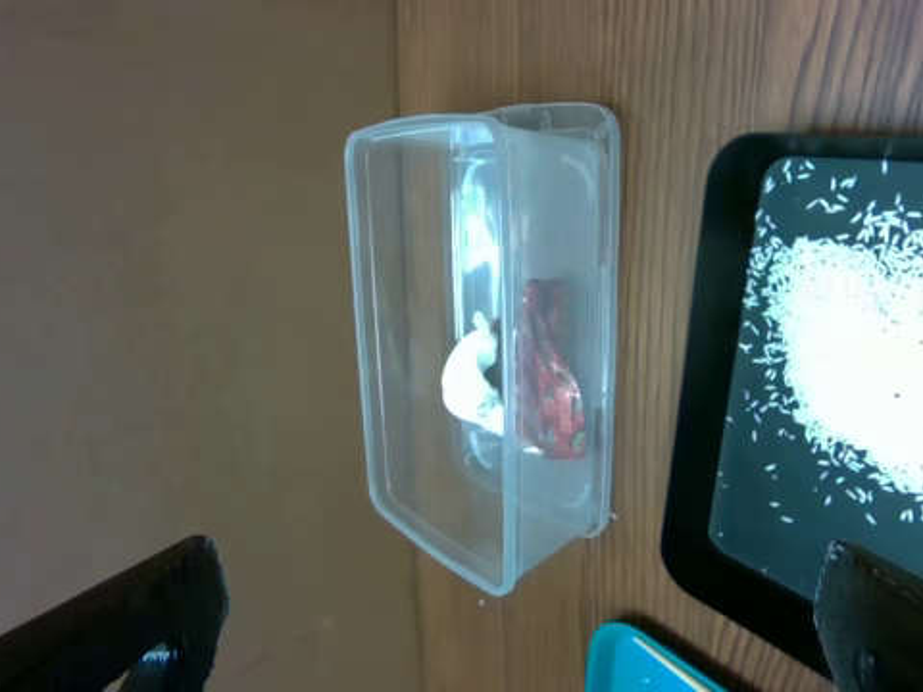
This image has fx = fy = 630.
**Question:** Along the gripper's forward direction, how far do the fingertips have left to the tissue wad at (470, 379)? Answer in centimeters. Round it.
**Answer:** 40

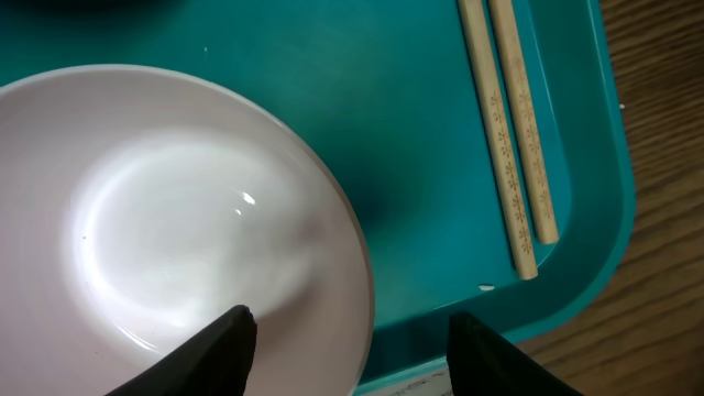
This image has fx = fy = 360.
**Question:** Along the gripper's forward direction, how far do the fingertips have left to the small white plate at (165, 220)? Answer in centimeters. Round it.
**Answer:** 4

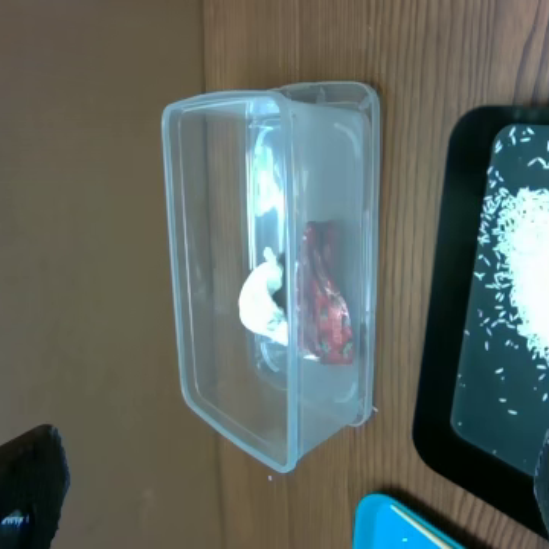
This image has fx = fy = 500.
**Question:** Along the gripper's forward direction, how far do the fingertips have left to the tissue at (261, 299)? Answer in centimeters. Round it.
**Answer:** 40

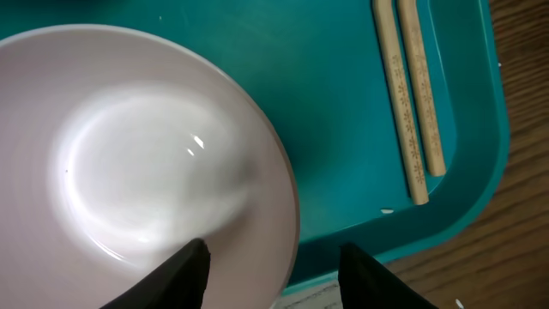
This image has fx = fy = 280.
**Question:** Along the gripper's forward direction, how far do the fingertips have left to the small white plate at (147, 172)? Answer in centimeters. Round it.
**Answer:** 4

